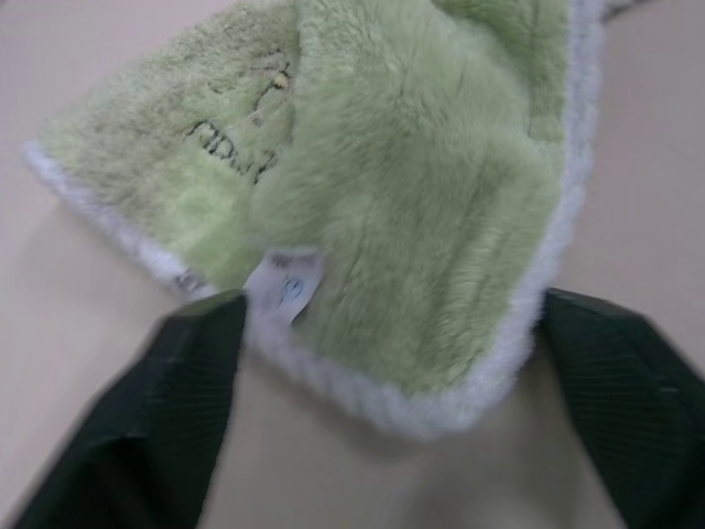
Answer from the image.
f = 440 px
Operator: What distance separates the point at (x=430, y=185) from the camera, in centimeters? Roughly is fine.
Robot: 9 centimeters.
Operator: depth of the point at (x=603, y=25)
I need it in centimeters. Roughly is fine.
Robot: 11 centimeters.
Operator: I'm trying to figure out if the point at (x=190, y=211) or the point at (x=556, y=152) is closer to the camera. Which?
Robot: The point at (x=556, y=152).
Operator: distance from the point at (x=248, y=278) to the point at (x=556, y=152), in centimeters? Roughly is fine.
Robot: 8 centimeters.
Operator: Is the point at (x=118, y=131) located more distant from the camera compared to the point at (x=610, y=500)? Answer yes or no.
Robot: Yes.
